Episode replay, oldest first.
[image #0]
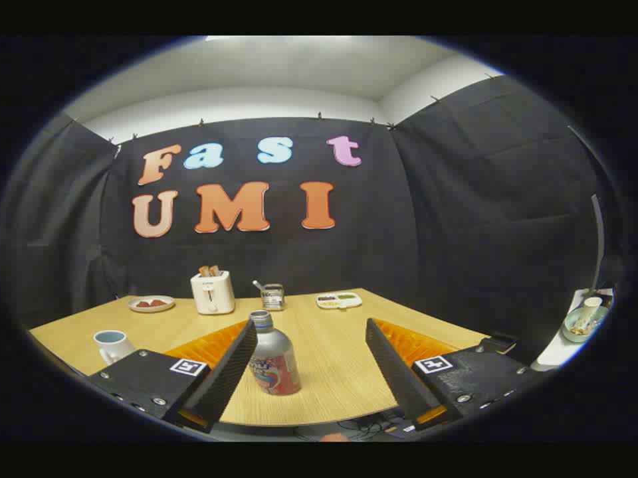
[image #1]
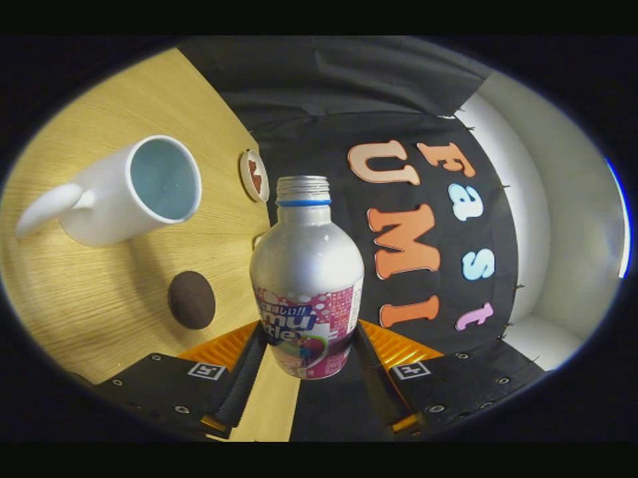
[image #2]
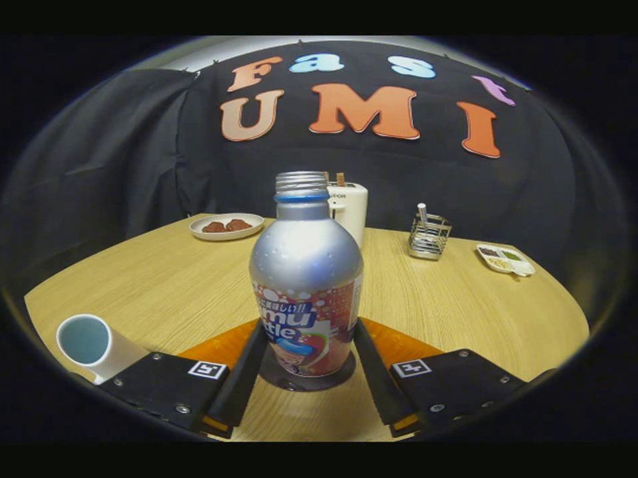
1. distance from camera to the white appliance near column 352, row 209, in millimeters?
466
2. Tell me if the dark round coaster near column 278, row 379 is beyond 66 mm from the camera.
yes
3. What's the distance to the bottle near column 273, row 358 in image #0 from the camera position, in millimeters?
227
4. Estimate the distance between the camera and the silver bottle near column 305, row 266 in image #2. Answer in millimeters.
102
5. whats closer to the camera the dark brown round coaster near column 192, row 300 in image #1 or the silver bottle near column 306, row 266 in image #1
silver bottle
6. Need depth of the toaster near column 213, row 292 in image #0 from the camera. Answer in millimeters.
640
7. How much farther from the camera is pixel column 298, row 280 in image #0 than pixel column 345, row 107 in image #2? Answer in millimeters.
302
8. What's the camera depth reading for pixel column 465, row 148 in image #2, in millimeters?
538
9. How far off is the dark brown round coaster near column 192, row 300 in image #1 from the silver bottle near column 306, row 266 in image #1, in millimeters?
261
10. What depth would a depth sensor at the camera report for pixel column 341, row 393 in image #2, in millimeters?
138
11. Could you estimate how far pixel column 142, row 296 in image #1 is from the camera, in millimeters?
166
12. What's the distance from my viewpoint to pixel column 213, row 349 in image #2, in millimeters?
92
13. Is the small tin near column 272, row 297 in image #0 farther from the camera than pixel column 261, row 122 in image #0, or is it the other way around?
pixel column 261, row 122 in image #0
